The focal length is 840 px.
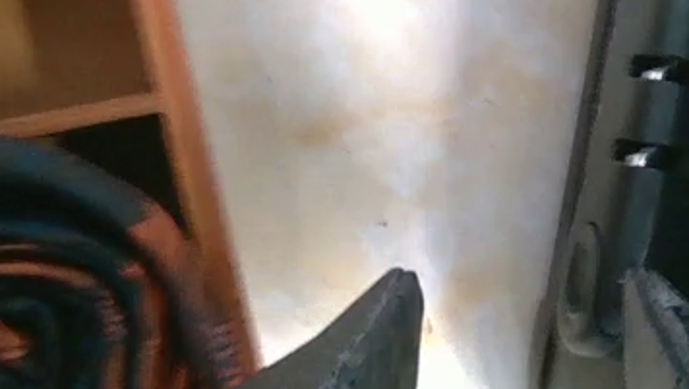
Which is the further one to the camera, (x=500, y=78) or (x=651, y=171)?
(x=500, y=78)

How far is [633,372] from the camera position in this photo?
0.123m

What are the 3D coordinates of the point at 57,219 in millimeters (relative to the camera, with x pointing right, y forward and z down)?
(-45, 148, 4)

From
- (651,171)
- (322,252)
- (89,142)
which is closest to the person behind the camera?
(651,171)

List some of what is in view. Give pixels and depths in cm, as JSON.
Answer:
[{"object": "tray", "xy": [101, 8], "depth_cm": 20.1}, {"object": "side fitting", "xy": [653, 88], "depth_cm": 13.9}]

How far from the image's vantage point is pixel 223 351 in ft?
0.497

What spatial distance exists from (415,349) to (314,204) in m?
0.087

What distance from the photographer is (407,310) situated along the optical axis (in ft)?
0.419

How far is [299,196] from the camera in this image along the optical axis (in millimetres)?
219

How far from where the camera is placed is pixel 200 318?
0.151 meters

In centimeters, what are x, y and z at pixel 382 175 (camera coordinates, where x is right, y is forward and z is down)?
(1.1, 22.3, -0.5)

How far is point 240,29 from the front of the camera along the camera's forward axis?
0.213 meters

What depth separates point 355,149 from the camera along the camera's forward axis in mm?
221

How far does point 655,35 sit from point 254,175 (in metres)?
0.110

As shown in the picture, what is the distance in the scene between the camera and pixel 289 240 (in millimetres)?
219

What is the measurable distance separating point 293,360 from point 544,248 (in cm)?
14.3

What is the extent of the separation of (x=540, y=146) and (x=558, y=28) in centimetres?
3.4

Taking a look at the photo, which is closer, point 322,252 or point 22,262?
point 22,262
